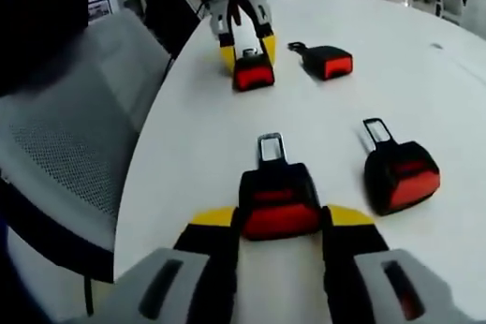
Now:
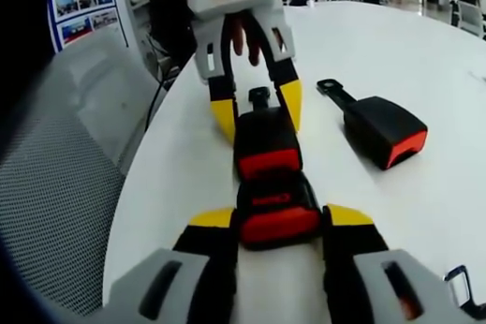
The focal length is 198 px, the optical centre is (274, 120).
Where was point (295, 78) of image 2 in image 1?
[271, 34]
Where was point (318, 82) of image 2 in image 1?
[289, 44]
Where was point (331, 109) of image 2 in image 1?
[296, 57]
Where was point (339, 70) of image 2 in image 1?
[305, 38]
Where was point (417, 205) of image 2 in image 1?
[347, 96]
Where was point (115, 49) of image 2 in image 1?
[137, 24]
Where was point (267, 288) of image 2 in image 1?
[253, 133]
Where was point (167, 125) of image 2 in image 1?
[181, 75]
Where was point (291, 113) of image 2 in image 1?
[269, 54]
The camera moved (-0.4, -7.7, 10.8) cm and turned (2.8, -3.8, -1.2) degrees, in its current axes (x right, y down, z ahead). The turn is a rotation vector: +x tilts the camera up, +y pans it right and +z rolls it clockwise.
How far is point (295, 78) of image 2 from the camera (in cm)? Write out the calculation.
In image 1: (271, 34)
Lens distortion: too large to triangulate
Depth ≈ 18.2 cm
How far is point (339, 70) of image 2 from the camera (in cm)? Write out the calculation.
In image 1: (305, 38)
Lens distortion: too large to triangulate
Depth ≈ 28.8 cm
